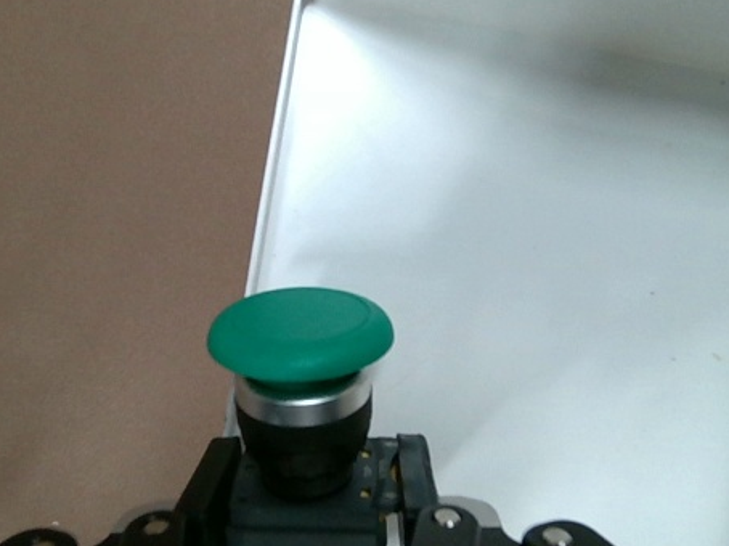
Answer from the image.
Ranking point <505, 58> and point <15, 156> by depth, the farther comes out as point <15, 156>.
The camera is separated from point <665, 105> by 18.1 centimetres.
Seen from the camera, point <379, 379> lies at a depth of 19.7 centimetres.
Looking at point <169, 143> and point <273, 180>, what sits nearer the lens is point <273, 180>.
